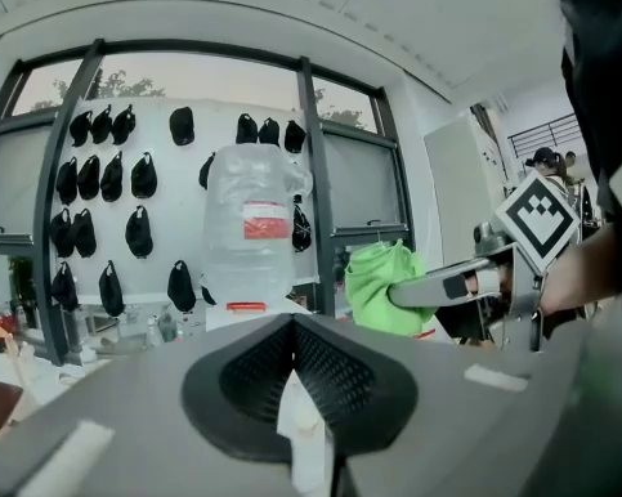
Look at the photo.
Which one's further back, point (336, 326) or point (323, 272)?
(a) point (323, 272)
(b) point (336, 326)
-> a
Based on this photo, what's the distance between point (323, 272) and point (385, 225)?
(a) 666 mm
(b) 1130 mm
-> a
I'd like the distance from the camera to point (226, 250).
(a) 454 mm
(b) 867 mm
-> a
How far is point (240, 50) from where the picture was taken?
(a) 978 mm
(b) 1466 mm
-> a
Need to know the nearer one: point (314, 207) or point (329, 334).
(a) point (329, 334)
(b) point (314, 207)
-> a
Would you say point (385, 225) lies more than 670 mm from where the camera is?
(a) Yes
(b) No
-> a
